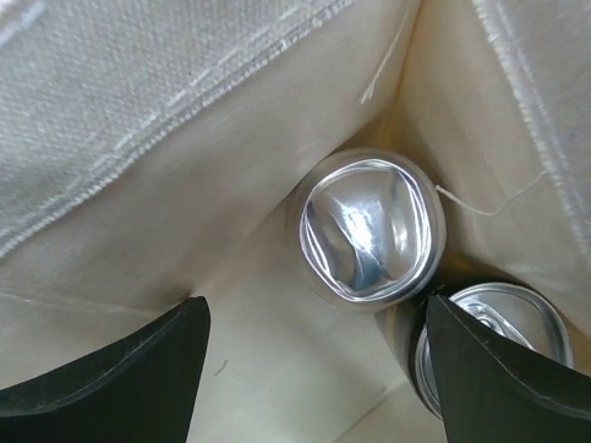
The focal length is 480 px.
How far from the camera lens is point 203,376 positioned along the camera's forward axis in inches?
12.10

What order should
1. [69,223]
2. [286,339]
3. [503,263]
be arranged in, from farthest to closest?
[286,339], [503,263], [69,223]

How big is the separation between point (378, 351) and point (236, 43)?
255 mm

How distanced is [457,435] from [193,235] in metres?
0.078

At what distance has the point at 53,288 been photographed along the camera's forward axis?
0.100 m

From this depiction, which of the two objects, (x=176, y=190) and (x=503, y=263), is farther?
(x=503, y=263)

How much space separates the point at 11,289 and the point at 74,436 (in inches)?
1.45

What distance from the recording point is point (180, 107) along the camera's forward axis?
8.1 cm

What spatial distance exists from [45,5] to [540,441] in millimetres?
88

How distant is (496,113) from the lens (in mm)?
91

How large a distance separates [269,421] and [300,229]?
0.190 m

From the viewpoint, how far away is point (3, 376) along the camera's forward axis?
0.119 m

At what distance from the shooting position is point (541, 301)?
150 mm

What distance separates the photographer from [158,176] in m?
0.091

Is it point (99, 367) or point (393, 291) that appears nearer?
point (99, 367)

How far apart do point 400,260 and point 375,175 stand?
0.095 ft

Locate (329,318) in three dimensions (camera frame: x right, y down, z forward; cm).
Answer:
(2.2, 6.2, 30.3)

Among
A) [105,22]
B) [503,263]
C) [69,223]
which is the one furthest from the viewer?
[503,263]

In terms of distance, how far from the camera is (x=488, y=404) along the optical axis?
8.5cm

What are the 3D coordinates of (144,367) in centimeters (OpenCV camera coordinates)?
(-3.1, 3.1, 10.1)

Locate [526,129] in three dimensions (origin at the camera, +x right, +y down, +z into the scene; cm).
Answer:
(4.0, -1.6, 8.0)

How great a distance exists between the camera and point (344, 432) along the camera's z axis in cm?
29.8
